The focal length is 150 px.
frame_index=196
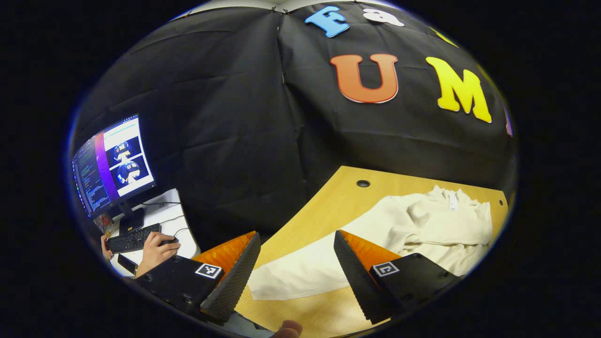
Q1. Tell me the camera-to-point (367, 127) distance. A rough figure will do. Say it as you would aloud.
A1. twenty-three inches

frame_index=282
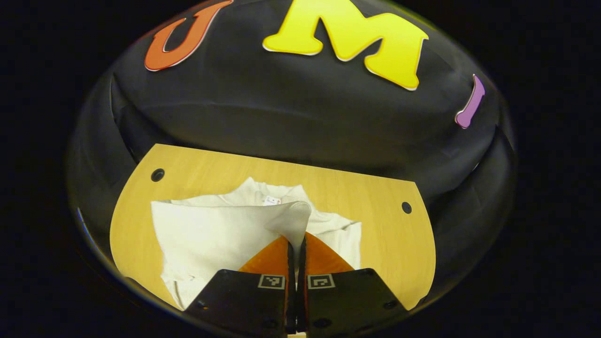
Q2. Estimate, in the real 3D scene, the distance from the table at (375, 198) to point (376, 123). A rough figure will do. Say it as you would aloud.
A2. ten inches

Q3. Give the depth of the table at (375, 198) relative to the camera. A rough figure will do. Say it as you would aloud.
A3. seventeen inches

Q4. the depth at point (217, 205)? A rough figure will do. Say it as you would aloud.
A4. twelve inches

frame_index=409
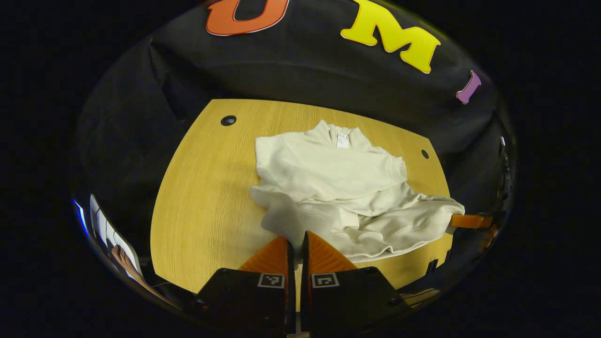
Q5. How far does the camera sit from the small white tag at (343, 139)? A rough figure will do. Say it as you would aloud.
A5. fourteen inches

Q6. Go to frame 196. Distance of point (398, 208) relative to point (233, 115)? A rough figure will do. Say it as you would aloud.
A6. thirty-one inches

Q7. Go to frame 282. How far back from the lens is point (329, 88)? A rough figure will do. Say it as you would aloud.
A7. ten inches

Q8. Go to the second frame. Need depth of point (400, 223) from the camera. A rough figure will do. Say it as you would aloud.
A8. fourteen inches

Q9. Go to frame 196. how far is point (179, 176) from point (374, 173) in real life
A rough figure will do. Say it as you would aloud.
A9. thirty-eight inches

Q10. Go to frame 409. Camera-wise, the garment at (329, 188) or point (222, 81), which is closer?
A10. the garment at (329, 188)

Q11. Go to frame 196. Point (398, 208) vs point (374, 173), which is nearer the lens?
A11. point (398, 208)

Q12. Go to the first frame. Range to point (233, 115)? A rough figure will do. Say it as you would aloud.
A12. twenty-four inches

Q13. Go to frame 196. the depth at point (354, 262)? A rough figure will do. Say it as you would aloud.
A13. three inches

